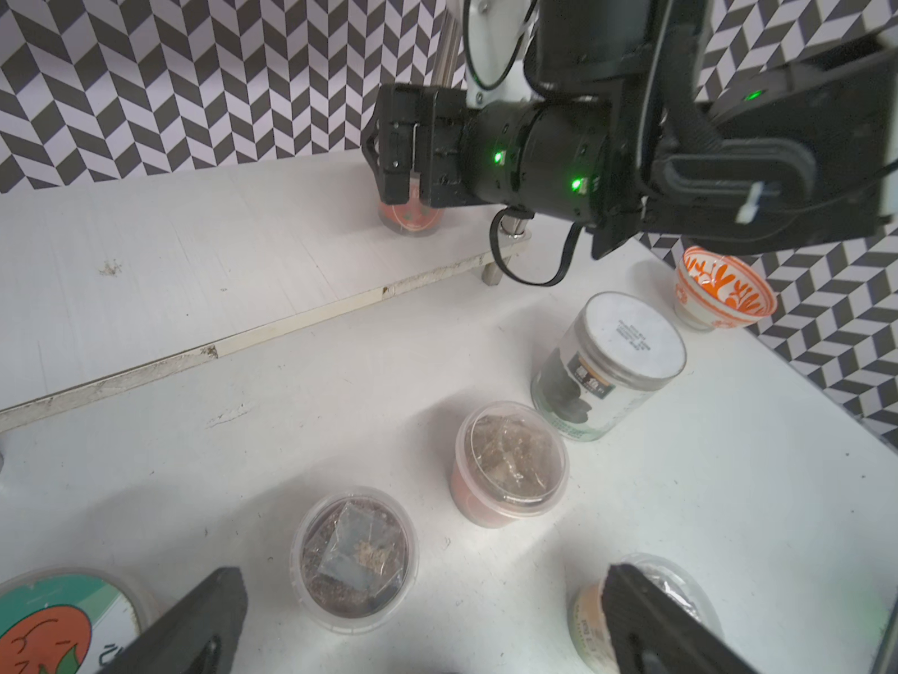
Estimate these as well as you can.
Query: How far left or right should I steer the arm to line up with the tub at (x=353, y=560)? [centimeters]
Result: 2.9 centimeters to the left.
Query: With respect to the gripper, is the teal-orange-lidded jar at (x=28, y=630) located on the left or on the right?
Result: Left.
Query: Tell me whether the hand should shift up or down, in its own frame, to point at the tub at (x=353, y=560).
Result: Down.
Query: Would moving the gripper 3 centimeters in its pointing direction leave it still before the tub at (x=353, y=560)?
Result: Yes.
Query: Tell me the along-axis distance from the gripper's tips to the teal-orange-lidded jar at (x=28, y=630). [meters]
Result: Approximately 0.024 meters.
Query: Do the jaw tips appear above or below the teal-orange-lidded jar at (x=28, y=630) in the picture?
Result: Above.
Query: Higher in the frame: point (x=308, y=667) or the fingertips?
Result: The fingertips.
